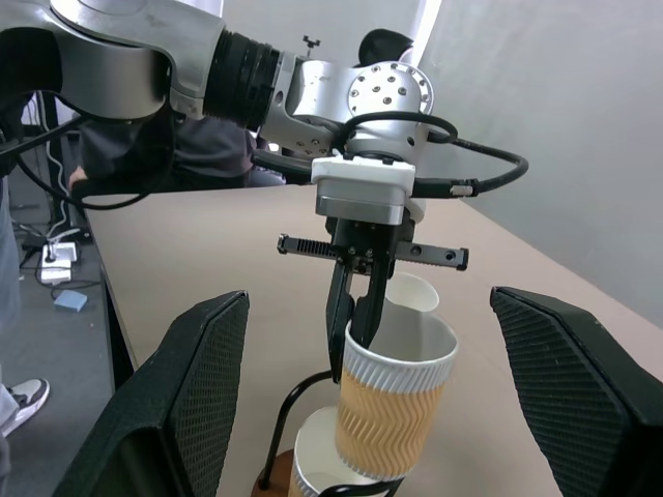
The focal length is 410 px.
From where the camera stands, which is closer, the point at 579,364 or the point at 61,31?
the point at 579,364

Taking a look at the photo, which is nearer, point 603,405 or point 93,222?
point 603,405

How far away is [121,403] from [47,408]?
1287 millimetres

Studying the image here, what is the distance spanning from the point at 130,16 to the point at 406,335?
10.37 inches

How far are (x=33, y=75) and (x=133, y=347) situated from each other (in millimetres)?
270

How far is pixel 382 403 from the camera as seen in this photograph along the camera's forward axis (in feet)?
0.734

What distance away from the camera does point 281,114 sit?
270 millimetres

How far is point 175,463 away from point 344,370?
0.187 m

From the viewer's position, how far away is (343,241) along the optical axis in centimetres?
25.0

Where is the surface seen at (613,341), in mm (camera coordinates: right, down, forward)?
(51, 16, 72)

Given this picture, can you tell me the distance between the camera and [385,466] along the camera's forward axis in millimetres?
243

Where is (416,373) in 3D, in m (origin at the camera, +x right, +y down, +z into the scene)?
(0.048, 0.065, 0.215)

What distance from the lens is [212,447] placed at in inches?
2.88

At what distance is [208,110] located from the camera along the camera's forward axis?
0.277 metres

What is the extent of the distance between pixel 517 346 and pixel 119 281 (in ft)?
1.613

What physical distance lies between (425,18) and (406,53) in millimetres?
102

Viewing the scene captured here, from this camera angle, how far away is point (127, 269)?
50.7cm

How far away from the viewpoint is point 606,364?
2.60 inches

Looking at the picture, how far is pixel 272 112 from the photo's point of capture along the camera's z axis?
0.885 ft

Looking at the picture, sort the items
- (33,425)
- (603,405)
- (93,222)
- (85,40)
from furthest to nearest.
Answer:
(33,425)
(93,222)
(85,40)
(603,405)

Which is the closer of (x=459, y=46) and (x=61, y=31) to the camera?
(x=61, y=31)

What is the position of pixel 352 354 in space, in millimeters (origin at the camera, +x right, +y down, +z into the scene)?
(15, 58, 228)

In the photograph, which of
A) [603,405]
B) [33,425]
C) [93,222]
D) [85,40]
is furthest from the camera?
[33,425]
